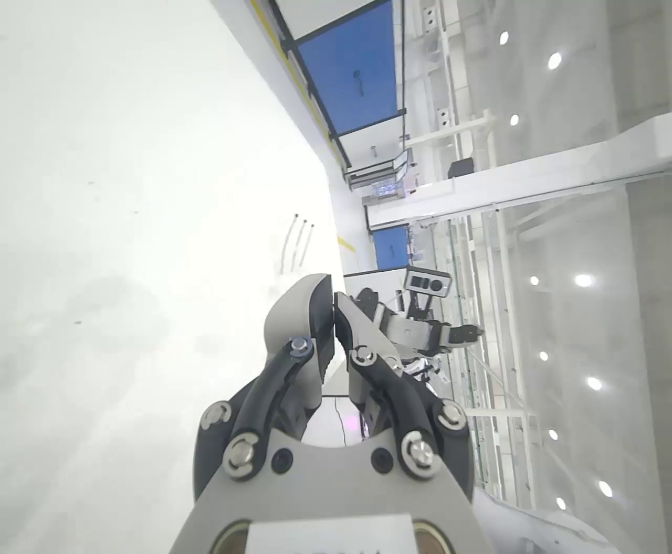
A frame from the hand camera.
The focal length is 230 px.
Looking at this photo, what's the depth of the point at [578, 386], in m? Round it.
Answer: About 3.3 m.
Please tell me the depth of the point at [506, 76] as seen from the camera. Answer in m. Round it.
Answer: That's 3.5 m.
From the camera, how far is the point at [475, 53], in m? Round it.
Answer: It's 3.7 m away.
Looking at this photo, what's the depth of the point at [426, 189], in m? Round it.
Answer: Roughly 3.0 m.
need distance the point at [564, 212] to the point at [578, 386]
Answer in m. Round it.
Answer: About 2.5 m.
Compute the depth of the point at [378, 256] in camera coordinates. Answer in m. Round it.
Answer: It's 3.3 m away.
